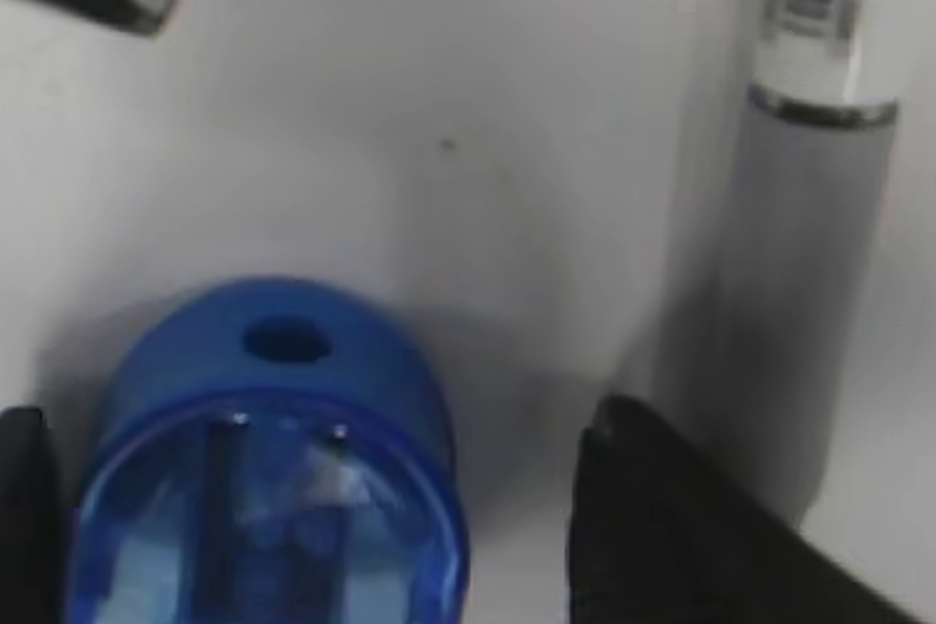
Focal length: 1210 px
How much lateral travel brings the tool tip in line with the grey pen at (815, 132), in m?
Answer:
0.040 m to the right.
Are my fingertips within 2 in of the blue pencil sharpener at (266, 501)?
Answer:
Yes.
